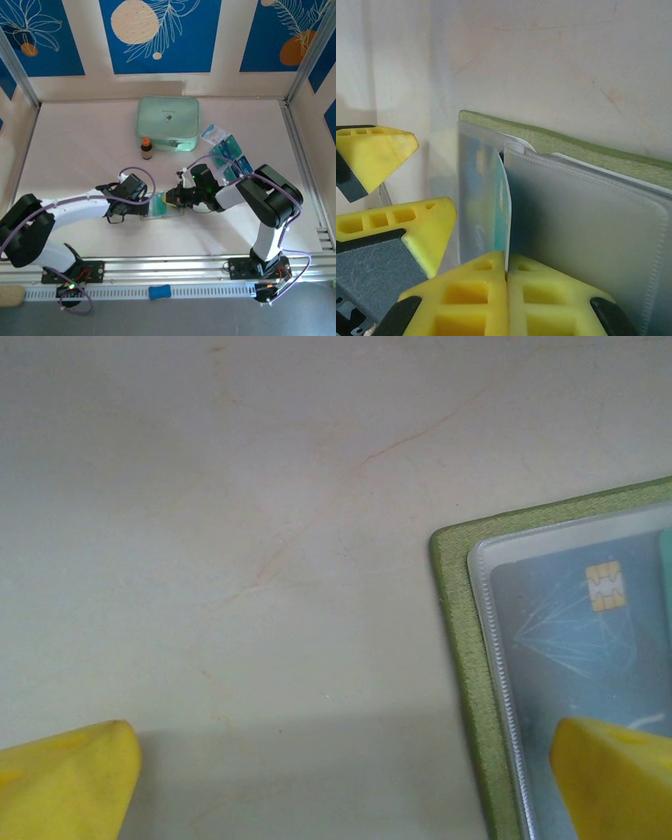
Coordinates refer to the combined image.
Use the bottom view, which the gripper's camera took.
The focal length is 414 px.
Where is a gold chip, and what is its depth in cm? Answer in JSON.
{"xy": [604, 587], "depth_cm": 10.5}
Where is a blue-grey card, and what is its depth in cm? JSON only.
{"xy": [572, 640], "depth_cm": 10.5}
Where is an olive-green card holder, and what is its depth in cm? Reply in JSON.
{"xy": [463, 683], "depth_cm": 10.7}
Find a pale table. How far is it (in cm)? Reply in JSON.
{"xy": [209, 525], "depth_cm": 10.5}
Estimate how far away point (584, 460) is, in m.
0.105
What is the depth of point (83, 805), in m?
0.077
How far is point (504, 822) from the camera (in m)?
0.107
